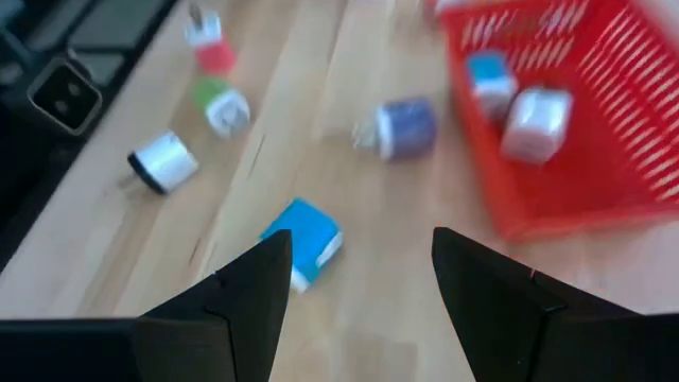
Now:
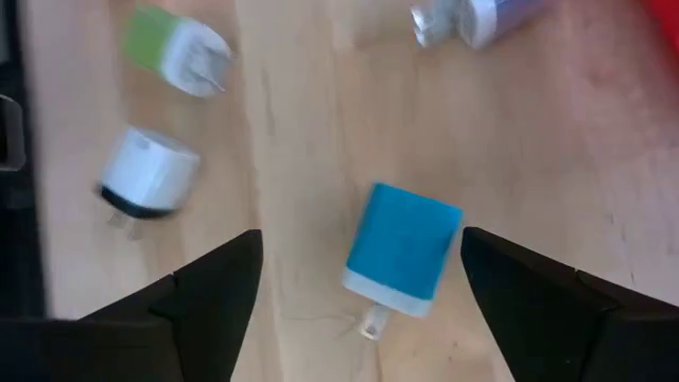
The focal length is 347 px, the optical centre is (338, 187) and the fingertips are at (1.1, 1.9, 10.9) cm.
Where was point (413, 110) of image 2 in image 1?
[339, 184]
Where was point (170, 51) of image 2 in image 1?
[216, 102]
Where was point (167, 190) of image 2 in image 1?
[169, 173]
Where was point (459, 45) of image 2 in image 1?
[378, 158]
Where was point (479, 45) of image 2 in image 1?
[385, 159]
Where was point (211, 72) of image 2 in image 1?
[233, 123]
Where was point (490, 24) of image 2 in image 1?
[389, 146]
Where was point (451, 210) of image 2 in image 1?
[333, 223]
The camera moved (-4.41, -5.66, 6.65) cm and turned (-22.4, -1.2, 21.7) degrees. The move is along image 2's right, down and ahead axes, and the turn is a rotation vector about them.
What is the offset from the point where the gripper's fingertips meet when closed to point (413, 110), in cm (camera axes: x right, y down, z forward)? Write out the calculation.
In image 1: (339, 184)
Lens distortion: small
With the camera's turn undone = (339, 184) rotated by (22.4, 1.2, -21.7) degrees = (318, 42)
Shift in x = 318 − 413 = -95 px
Pixels from centre = 318 − 338 = -20 px
Depth = (focal length × move right − pixels from centre × move ahead) / shift = (347 × (-4.41) − (-20) × 6.65) / (-95) = (-1530.27 − (-133)) / (-95) = -1397.27 / (-95) = 14.7 cm
Right of the camera = (x − centre x) × depth / focal length = (413 − 338) × 14.7 / 347 = 3.2 cm
Down from the camera = (y − centre y) × depth / focal length = (110 − 187) × 14.7 / 347 = -3.3 cm
Offset = (right, down, depth) − fingertips = (3.2, -3.3, 14.7) − (1.1, 1.9, 10.9) = (2.1, -5.2, 3.8) cm
Is that point where the fingertips would close? no
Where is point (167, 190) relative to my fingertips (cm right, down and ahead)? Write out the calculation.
In image 1: (169, 173)
Lens distortion: small
With the camera's turn undone = (169, 173) rotated by (22.4, 1.2, -21.7) degrees = (149, 101)
Shift in y = 101 − 190 = -89 px
Pixels from centre = 101 − 187 = -86 px
Depth = (focal length × move down − pixels from centre × move ahead) / shift = (347 × (-5.66) − (-86) × 6.65) / (-89) = (-1964.02 − (-571.9)) / (-89) = -1392.12 / (-89) = 15.6 cm
Right of the camera = (x − centre x) × depth / focal length = (167 − 338) × 15.6 / 347 = -7.7 cm
Down from the camera = (y − centre y) × depth / focal length = (190 − 187) × 15.6 / 347 = 0.1 cm
Offset = (right, down, depth) − fingertips = (-7.7, 0.1, 15.6) − (1.1, 1.9, 10.9) = (-8.8, -1.8, 4.7) cm
Is that point where the fingertips would close? no
